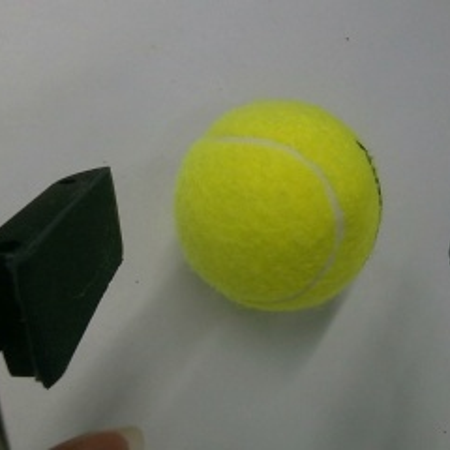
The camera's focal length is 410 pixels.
| the tennis ball physical width (centimetres) | 6 |
